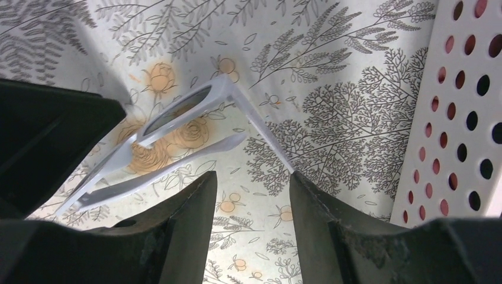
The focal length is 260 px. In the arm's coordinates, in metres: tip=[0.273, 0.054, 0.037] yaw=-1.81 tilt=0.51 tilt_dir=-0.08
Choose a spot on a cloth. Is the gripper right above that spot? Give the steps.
Cloth: at (321, 58)
Where the gripper would land: (257, 152)
Gap right in the image ≈ 0.040 m
Gap up in the image ≈ 0.063 m
Image right, in the arm's axes = (cos(yaw), sin(yaw)) = (cos(-1.81), sin(-1.81)) = (-0.237, -0.972)
Image up, in the arm's axes = (-sin(yaw), cos(yaw)) = (0.972, -0.237)
Move = gap right × image right + gap up × image up = 0.040 × (-0.237, -0.972) + 0.063 × (0.972, -0.237) = (0.052, -0.054) m
New position = tip + move = (0.273, 0.054) + (0.052, -0.054) = (0.325, 0.000) m
Distance to move = √(0.052² + (-0.054)²) = 0.075 m
Lined up (within 0.02 m)? 0.075 ≥ 0.02, so no
